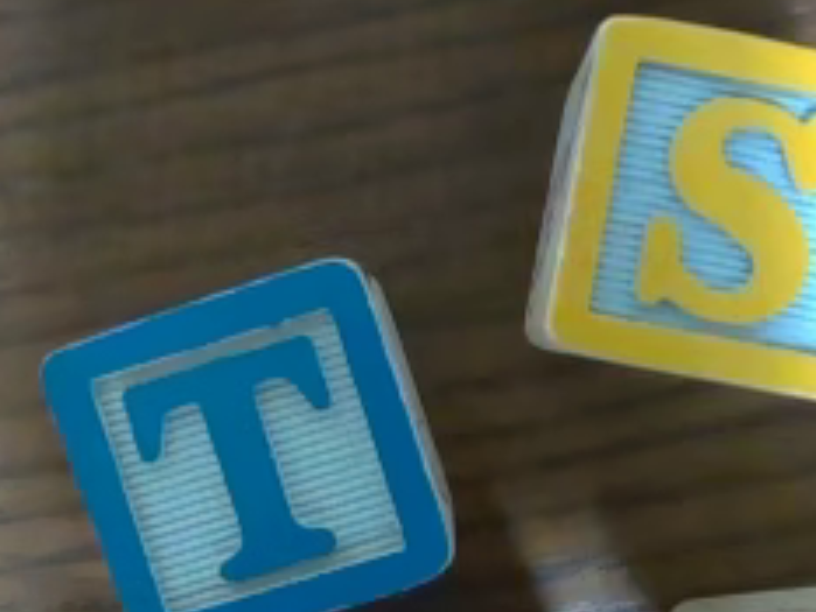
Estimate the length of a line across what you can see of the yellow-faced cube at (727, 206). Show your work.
Real size ≈ 3.0 cm
Edges: (694, 374), (761, 41)
Size in pixels = √((761 − 694)² + (374 − 41)²) = 340 px
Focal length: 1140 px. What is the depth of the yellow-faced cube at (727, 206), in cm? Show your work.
Depth = focal length × real size / size in pixels = 1140 × 3.0 / 340 = 10.1 cm
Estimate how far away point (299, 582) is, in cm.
10.2
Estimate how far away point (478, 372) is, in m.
0.131
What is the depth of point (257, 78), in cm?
12.7
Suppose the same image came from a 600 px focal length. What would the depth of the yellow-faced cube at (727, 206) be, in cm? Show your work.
Depth = focal length × real size / size in pixels = 600 × 3.0 / 340 = 5.3 cm
